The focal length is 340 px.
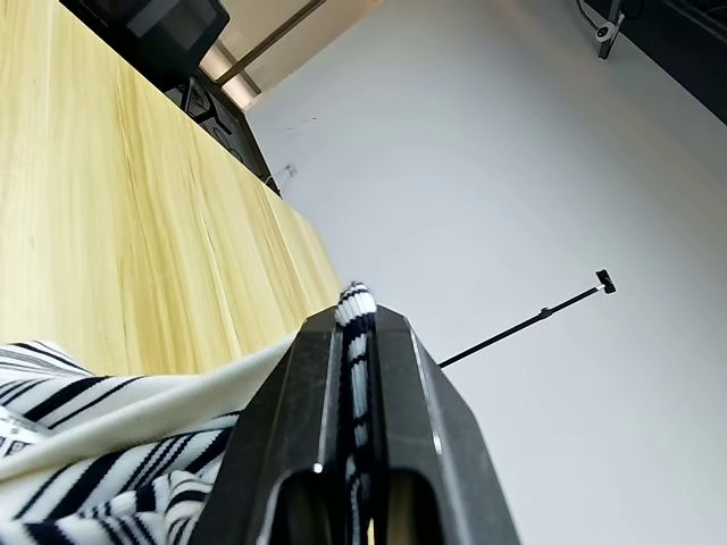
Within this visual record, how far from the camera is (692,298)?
1374mm

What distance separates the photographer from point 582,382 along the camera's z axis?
4.714 ft

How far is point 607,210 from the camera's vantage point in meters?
1.588

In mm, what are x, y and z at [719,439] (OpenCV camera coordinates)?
(1294, 536, 1222)

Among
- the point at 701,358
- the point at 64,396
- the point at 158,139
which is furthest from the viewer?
the point at 701,358

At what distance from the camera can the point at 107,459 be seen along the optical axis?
0.353 ft

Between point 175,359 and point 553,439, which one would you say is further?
point 553,439

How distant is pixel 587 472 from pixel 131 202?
169.2cm

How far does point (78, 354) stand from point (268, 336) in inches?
10.34

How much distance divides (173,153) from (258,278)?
232mm

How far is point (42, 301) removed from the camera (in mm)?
257

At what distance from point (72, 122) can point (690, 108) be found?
2303mm

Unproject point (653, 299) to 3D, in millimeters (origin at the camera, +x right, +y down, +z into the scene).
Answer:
(1199, 27, 1425)

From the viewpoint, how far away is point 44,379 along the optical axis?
18.5 cm

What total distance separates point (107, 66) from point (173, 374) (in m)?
0.478

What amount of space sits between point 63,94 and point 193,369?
1.147ft

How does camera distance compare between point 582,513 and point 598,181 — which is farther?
point 598,181

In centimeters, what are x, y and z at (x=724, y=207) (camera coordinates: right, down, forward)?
(151.0, -35.8, 141.8)

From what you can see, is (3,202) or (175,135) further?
(175,135)

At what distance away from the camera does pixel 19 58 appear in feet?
1.154

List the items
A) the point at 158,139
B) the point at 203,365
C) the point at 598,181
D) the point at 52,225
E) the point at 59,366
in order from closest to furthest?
the point at 59,366 → the point at 52,225 → the point at 203,365 → the point at 158,139 → the point at 598,181

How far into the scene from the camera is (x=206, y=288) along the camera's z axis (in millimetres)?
441

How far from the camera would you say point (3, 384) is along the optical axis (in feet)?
0.576
